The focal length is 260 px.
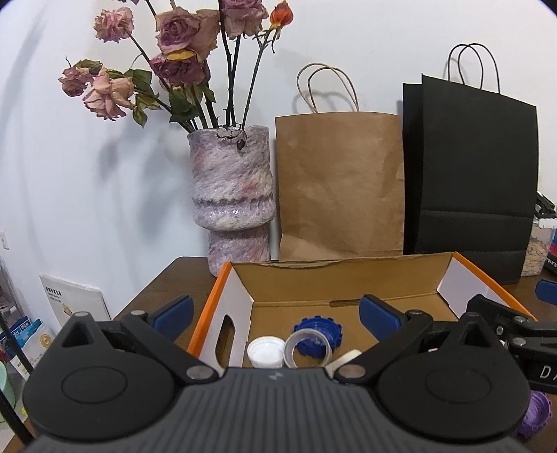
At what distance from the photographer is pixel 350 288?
1.131 feet

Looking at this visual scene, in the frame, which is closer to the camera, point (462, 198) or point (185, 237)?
point (462, 198)

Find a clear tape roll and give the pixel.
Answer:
(308, 352)

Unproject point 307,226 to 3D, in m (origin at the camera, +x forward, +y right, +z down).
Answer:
(0.425, 0.049, -0.010)

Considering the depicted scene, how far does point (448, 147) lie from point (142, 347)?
40.6 cm

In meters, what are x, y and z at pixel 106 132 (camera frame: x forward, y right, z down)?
(0.488, -0.406, -0.237)

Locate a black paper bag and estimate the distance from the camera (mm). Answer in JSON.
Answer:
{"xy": [470, 188], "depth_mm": 312}

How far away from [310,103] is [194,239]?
360 millimetres

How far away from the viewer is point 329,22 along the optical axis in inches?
13.89

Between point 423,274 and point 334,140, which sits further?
point 334,140

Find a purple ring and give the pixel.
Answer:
(534, 416)

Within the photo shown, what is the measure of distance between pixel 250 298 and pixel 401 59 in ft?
1.585

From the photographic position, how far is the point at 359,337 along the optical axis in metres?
0.286

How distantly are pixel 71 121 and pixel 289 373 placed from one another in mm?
783

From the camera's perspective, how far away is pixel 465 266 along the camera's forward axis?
292mm

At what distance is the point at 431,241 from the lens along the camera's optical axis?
1.128 feet

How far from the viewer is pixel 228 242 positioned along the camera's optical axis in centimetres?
39.8

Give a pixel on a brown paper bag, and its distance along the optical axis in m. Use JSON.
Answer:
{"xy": [339, 185], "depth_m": 0.389}

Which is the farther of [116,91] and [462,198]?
[462,198]

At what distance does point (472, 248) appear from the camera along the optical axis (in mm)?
333

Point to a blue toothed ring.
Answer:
(330, 328)

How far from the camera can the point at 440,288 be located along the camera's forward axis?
33.9 cm

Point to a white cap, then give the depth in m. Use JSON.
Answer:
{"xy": [266, 352], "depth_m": 0.250}
